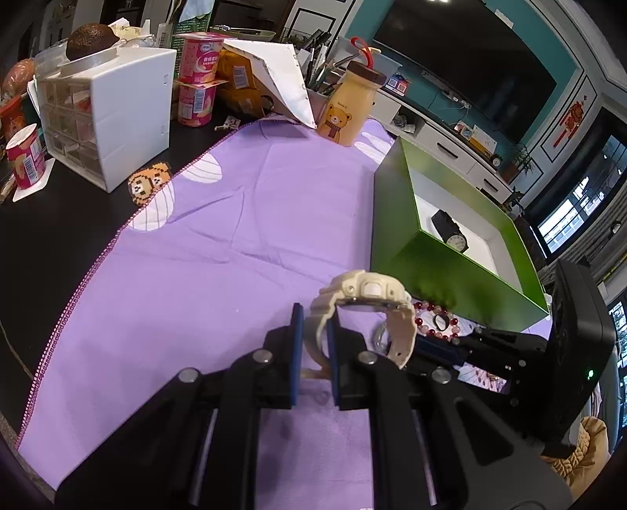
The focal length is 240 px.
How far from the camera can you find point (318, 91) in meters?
0.329

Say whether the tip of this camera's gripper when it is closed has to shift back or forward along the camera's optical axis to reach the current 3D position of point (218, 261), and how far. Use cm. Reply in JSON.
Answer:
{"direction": "forward", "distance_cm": 4.2}

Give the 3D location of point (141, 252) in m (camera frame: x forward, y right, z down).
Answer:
(0.149, -0.130, 0.003)

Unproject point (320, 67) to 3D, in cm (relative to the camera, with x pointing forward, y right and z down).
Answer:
(33.0, 1.3, -31.3)

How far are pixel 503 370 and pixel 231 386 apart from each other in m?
0.188

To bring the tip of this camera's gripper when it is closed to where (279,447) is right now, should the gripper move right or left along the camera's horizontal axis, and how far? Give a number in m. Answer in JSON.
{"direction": "left", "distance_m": 0.020}

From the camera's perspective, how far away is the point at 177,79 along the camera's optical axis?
21.2 cm

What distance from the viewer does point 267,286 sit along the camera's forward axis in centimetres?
17.6

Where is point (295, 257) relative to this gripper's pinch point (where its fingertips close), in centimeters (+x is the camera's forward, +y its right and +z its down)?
(7.0, -1.5, -2.7)

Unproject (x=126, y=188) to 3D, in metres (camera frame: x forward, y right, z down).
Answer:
(0.176, -0.180, -0.059)

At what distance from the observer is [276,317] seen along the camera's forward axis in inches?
6.45

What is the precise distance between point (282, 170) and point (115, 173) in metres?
0.185

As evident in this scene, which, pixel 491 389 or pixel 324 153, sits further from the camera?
pixel 324 153

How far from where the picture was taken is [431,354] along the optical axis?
14.8 centimetres

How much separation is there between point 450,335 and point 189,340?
0.242m

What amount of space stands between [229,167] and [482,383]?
0.371m

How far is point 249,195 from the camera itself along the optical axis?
0.733ft

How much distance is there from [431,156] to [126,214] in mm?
379

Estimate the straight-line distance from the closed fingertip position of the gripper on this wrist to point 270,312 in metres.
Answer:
0.046

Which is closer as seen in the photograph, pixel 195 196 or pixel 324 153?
pixel 195 196

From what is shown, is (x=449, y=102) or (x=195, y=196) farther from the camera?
(x=449, y=102)

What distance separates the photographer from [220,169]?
0.231 metres

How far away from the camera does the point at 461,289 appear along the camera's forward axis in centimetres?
19.9

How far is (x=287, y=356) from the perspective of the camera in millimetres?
82

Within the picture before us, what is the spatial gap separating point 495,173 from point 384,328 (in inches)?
91.63

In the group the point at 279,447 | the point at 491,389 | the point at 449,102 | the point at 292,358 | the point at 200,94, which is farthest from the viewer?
the point at 449,102

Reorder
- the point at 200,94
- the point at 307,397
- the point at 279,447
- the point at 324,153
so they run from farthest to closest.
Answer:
the point at 324,153
the point at 200,94
the point at 307,397
the point at 279,447
